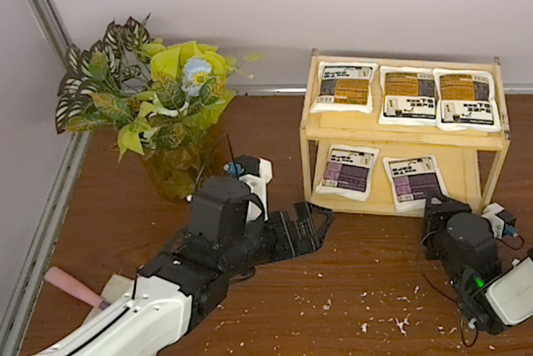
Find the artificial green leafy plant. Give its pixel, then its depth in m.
(138, 87), 1.007 m
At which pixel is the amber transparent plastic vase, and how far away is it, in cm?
(180, 160), 107.9 cm
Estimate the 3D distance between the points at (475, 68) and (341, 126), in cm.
25.5
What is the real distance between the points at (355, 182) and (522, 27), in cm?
44.5
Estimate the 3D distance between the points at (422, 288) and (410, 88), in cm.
32.5
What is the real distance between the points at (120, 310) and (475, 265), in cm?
46.7
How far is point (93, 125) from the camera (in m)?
0.930
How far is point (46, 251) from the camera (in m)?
1.030
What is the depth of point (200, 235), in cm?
66.9
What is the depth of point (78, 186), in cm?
113.4
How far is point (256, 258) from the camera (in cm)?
74.3
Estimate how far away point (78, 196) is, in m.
1.104
